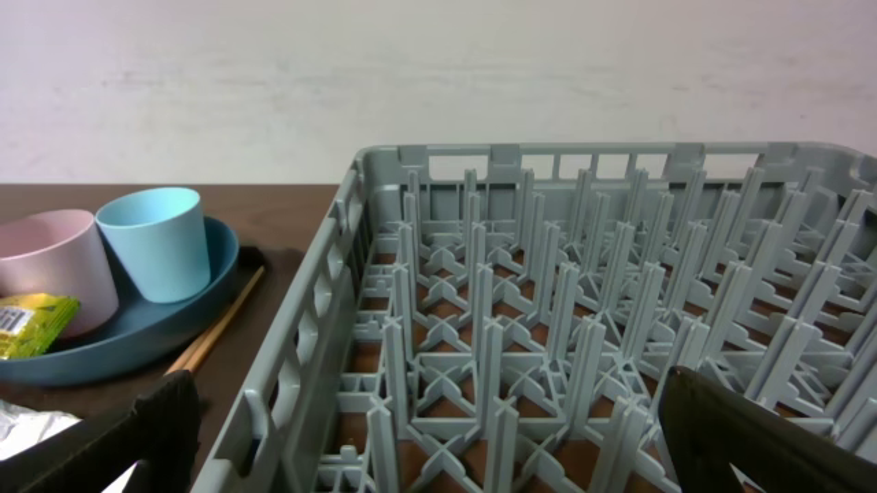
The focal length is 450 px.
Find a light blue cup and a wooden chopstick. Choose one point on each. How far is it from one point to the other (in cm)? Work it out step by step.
Light blue cup: pixel (151, 248), depth ≈ 34.0 cm
Wooden chopstick: pixel (202, 347), depth ≈ 33.4 cm
Gap in the image plane ≈ 8.6 cm
Depth gap = 34.0 − 33.4 = 0.6 cm
Distance = √(gap in the image plane² + depth gap²) = √(8.6² + 0.6²) = 8.6 cm
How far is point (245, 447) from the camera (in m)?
0.170
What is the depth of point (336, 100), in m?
0.565
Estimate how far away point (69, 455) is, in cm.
6.0
